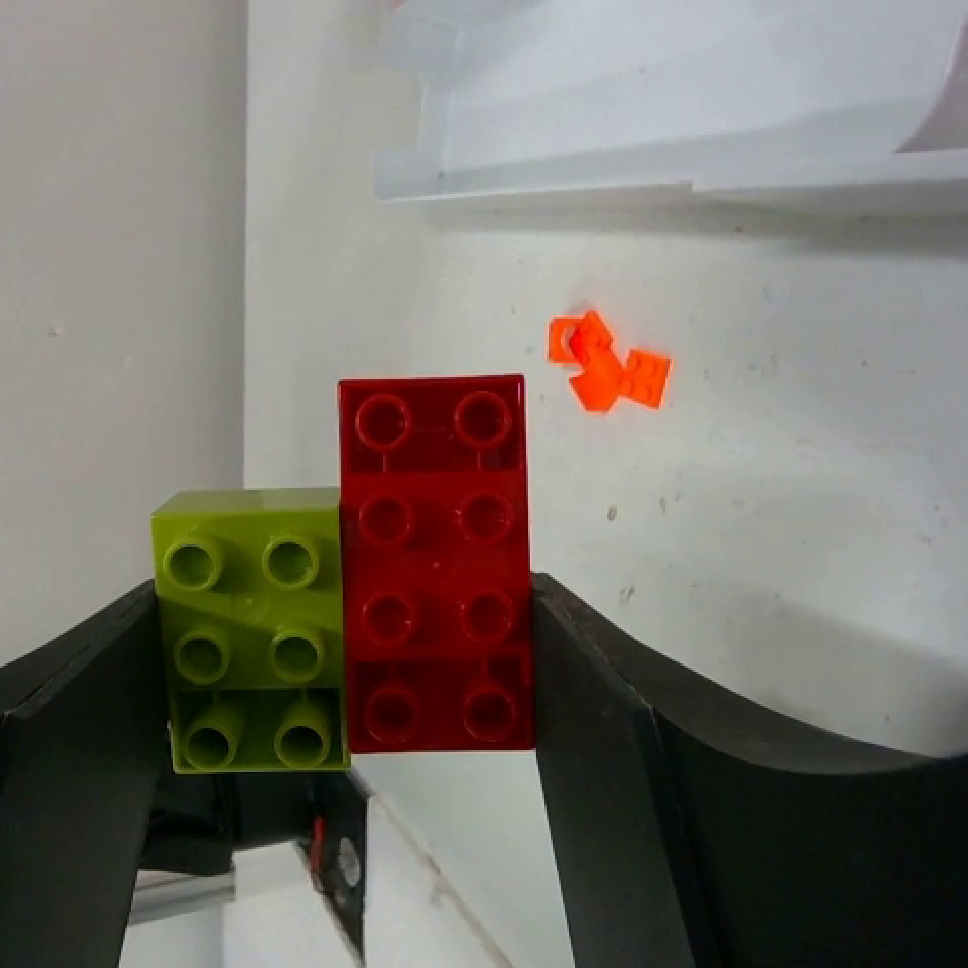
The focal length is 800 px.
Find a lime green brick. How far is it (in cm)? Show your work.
Position in the image: (247, 559)
Opposite edges: (164, 634), (341, 628)
Apparent size = √((341 − 164)² + (634 − 628)²) = 177 px
Physical size ≈ 3.0 cm
Distance = focal length × physical size ÷ apparent size = 800 × 3.0 ÷ 177 = 13.6 cm
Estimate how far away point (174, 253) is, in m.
0.778
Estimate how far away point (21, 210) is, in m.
0.717
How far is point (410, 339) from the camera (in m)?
0.414
